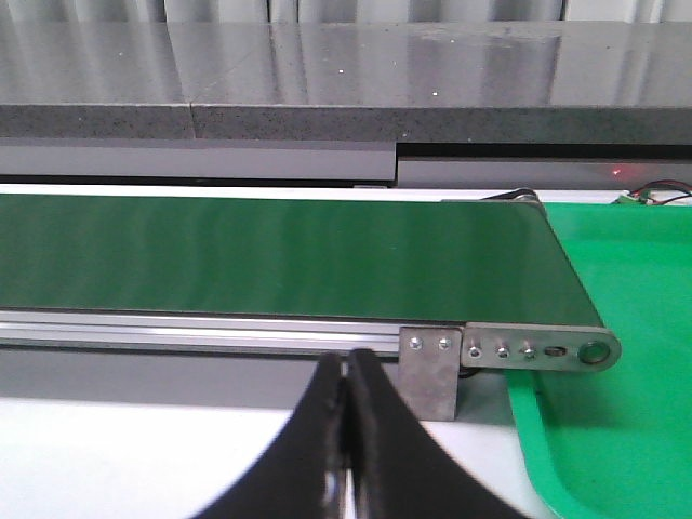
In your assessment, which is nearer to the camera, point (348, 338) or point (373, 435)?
point (373, 435)

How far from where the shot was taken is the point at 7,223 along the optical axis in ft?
1.321

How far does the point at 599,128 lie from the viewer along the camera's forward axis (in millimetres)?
543

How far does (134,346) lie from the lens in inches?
12.74

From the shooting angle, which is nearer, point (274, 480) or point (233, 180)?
point (274, 480)

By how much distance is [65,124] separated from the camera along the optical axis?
593 mm

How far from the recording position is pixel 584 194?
0.578 meters

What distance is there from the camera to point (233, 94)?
60.4 cm

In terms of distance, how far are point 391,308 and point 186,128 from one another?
38.6cm

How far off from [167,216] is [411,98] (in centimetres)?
30.2

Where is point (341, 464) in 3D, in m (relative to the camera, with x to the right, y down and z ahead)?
(-0.001, 0.031, 0.076)

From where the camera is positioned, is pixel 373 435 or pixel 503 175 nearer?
pixel 373 435

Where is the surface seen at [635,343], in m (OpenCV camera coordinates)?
(0.194, 0.065, 0.364)

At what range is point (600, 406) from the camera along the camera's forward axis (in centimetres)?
31.7

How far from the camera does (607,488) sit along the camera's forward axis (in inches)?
10.68

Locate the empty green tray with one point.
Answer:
(604, 433)

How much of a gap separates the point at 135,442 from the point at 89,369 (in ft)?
0.269

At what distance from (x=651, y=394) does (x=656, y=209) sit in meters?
0.211
